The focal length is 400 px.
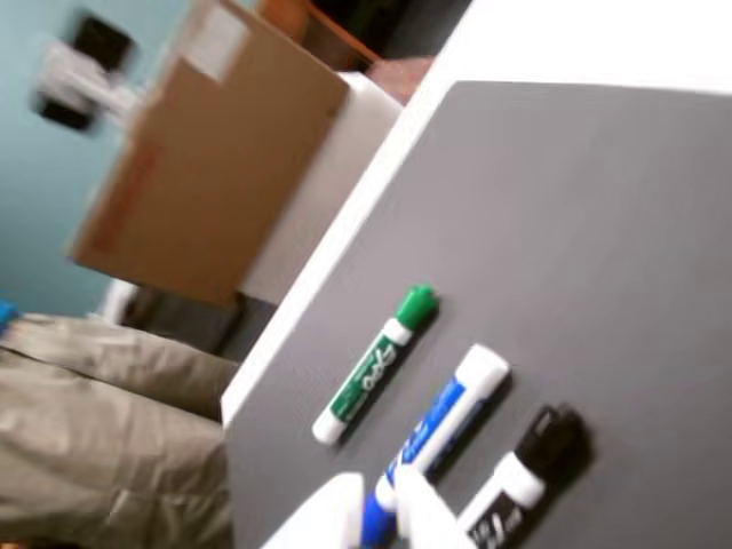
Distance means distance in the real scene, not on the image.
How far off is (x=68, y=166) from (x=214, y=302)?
2.233m

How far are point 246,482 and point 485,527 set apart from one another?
0.262 metres

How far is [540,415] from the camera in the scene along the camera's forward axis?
6.35 inches

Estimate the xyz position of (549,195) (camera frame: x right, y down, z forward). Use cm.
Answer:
(9.8, -4.5, 21.1)

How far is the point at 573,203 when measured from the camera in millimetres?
197

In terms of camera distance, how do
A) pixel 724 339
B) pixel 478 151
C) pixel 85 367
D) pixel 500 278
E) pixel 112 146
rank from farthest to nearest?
pixel 112 146 > pixel 85 367 > pixel 478 151 > pixel 500 278 > pixel 724 339

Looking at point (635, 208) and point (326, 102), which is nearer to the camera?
point (635, 208)

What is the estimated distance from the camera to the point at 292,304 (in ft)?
1.406

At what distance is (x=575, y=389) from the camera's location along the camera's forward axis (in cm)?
16.7

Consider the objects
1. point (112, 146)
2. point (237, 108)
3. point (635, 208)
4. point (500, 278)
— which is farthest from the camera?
point (112, 146)

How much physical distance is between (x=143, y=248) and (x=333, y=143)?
0.326 m

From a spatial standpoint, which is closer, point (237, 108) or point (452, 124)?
point (452, 124)

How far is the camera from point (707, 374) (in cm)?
13.3

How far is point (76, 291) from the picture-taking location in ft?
8.254

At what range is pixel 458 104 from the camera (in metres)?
0.312

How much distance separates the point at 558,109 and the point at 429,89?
0.163m

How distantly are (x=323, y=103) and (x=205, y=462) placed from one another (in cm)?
64.7

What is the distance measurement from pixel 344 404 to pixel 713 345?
0.194 m

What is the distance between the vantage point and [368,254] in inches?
13.37

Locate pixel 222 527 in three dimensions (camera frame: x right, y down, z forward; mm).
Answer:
(-255, 447, 718)

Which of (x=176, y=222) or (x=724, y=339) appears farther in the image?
(x=176, y=222)

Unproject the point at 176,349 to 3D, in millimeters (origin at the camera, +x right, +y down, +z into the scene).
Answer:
(-406, 151, 865)

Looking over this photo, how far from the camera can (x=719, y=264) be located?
14.0 centimetres
